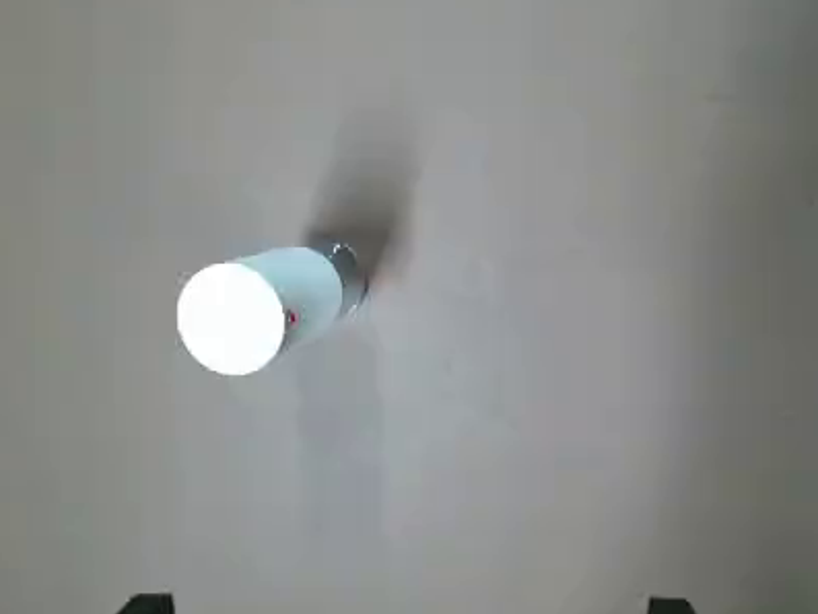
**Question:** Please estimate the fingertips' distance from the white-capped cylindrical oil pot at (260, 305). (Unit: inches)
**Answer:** The gap is 11.2 in.

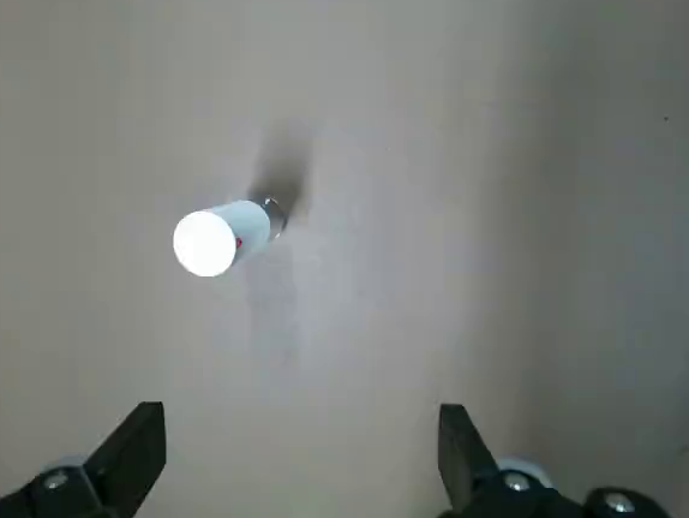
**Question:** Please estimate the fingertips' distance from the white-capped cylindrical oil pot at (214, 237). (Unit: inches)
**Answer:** The gap is 11.2 in.

